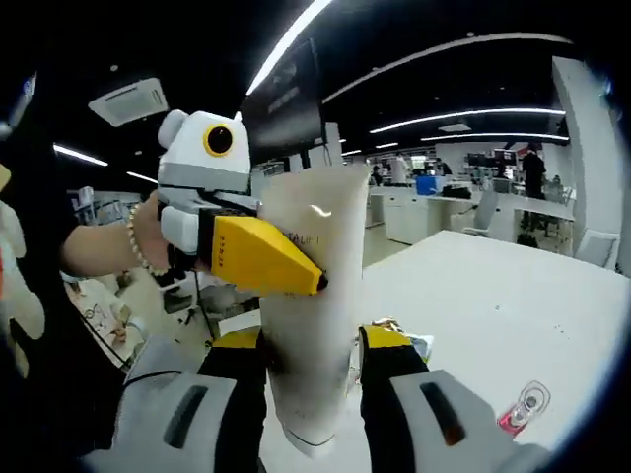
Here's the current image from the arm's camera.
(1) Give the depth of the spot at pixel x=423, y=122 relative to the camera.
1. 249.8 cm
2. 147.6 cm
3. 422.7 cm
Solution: 3
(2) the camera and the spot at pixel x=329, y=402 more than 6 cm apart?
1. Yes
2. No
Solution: 1
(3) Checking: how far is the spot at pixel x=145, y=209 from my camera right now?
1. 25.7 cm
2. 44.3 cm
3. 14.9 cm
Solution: 3
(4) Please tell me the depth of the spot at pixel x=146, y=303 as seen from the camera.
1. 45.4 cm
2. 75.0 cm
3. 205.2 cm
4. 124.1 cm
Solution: 3
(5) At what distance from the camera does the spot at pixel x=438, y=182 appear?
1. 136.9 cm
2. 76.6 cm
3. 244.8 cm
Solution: 3
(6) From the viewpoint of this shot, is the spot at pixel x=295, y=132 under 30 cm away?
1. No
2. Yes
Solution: 1
